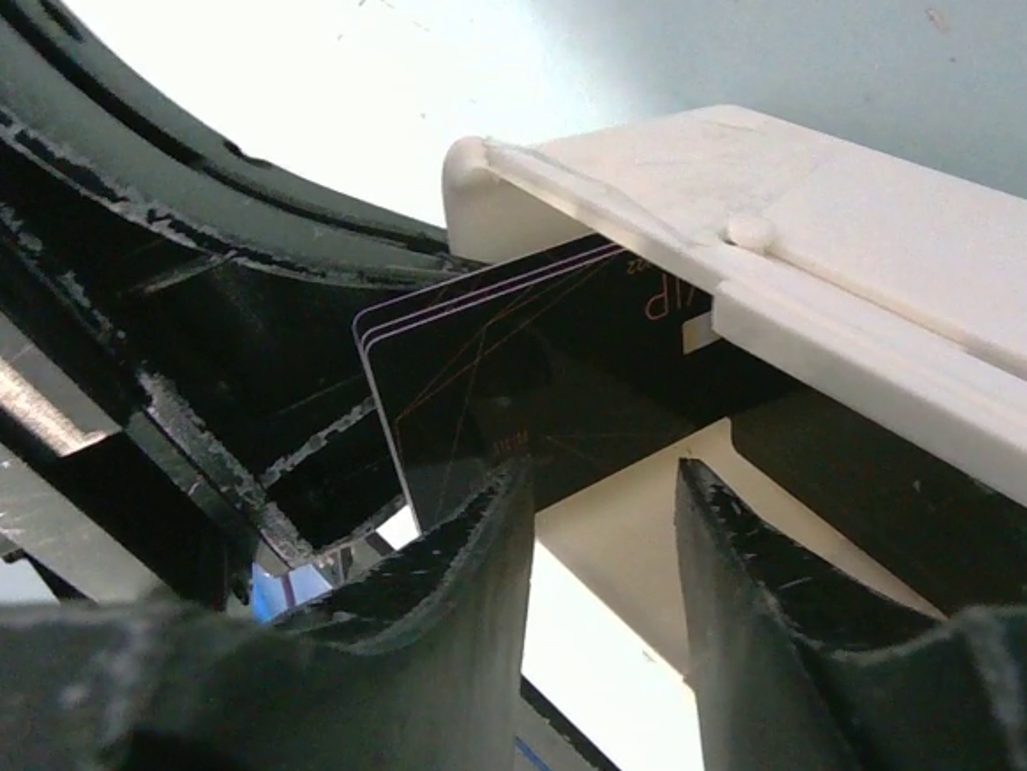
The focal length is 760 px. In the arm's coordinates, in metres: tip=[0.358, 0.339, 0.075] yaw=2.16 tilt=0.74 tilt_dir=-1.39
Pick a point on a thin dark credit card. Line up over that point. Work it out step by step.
Thin dark credit card: pixel (570, 367)
Spot straight below the gripper: (697, 397)
Gap right in the image ≈ -0.009 m
Gap up in the image ≈ 0.021 m
Image right, in the arm's axes = (cos(yaw), sin(yaw)) = (cos(2.16), sin(2.16)) = (-0.556, 0.831)
Image up, in the arm's axes = (-sin(yaw), cos(yaw)) = (-0.831, -0.556)
Move = gap right × image right + gap up × image up = -0.009 × (-0.556, 0.831) + 0.021 × (-0.831, -0.556) = (-0.012, -0.019) m
Goal = tip + move = (0.358, 0.339) + (-0.012, -0.019) = (0.346, 0.320) m
Distance to move = √((-0.012)² + (-0.019)²) = 0.022 m
Lined up to begin with (within 0.02 m)? 0.022 ≥ 0.02, so no
